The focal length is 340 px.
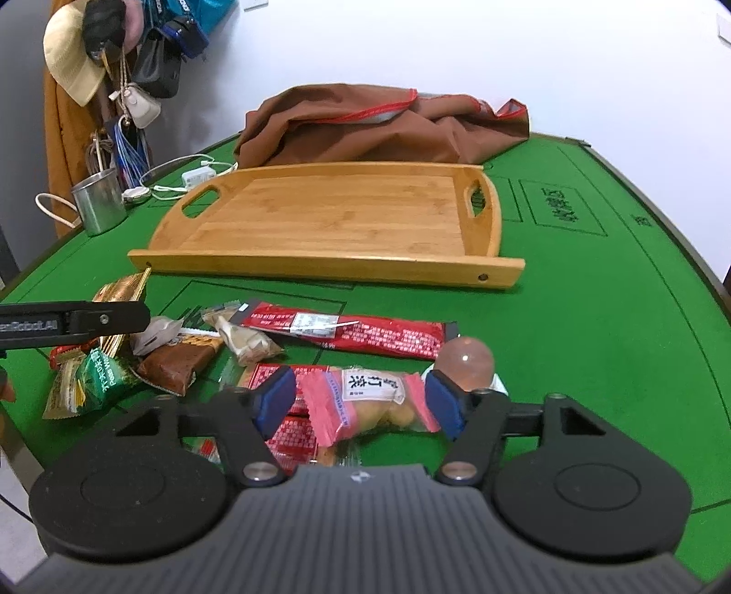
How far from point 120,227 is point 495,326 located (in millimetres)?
548

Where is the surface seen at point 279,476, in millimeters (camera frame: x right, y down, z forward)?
(-15, 35, 56)

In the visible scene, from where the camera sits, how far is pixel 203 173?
509 millimetres

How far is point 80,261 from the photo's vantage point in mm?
372

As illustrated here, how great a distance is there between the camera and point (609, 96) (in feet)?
1.984

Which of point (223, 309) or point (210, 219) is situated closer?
point (223, 309)

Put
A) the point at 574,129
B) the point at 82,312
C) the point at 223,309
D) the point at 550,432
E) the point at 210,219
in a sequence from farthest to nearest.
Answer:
the point at 574,129 → the point at 210,219 → the point at 223,309 → the point at 82,312 → the point at 550,432

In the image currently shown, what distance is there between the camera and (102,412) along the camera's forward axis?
0.178 m

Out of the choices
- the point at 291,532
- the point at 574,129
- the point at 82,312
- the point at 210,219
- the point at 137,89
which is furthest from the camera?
the point at 574,129

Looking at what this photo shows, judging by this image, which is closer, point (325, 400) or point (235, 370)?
point (325, 400)

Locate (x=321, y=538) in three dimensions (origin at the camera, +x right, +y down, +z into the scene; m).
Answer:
(-0.006, 0.037, 0.040)

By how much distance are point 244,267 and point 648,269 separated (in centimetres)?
40.8

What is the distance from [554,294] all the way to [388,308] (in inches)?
5.52

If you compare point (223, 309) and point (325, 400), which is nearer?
point (325, 400)

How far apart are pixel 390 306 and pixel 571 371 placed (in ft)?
0.456

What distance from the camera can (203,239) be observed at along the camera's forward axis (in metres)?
0.345

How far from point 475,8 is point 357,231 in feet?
2.498

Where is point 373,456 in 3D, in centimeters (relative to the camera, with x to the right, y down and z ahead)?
(0.7, 8.4, 15.9)

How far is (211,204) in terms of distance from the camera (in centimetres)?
40.7

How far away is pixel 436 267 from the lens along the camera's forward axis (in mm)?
249

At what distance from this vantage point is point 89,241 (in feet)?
1.390

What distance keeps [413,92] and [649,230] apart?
0.426m

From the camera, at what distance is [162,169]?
722 mm
